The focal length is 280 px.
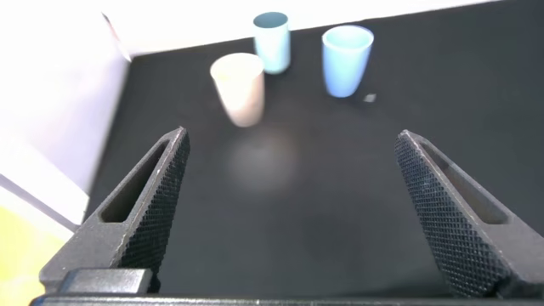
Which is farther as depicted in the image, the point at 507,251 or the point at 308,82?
the point at 308,82

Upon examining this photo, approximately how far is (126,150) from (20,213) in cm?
16.5

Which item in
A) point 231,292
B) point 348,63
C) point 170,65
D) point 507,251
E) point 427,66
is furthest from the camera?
point 170,65

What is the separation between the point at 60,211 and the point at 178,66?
0.375 meters

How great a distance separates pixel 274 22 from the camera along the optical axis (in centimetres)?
53.8

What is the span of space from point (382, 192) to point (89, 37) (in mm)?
586

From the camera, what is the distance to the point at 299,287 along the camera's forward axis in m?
0.304

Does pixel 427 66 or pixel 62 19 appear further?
pixel 427 66

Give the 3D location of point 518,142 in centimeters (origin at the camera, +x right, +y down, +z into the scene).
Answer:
(37.3, -1.4, 40.2)

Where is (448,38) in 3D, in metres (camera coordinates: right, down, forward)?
(0.400, -0.250, 0.599)

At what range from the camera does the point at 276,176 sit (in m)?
0.403

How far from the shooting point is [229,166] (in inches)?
16.67

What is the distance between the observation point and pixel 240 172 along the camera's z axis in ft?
1.358

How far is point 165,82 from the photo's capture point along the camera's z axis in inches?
23.36

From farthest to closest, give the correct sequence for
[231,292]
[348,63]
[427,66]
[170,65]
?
[170,65] > [427,66] > [348,63] > [231,292]

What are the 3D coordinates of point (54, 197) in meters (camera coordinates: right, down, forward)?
(-0.319, 0.069, 0.410)

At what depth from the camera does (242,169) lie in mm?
417

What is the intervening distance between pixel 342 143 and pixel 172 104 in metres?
0.334

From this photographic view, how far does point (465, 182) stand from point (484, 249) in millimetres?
26

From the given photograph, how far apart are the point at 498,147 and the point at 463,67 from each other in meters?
0.208

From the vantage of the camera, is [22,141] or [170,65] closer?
[22,141]

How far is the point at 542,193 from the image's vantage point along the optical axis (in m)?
0.348

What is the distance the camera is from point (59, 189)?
407 millimetres
